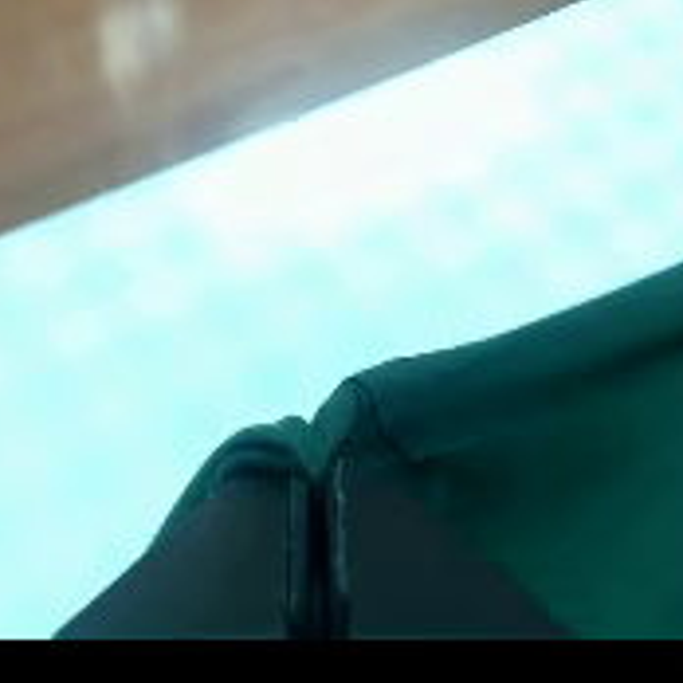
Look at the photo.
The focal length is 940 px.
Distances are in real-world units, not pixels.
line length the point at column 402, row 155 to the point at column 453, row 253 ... 4.5 inches
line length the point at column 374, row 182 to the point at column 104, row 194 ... 9.2 inches
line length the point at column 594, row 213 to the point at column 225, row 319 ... 13.2 inches
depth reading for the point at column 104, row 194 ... 30.9 inches
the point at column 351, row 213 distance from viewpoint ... 31.9 inches
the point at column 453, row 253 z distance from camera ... 31.3 inches
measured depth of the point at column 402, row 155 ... 33.4 inches
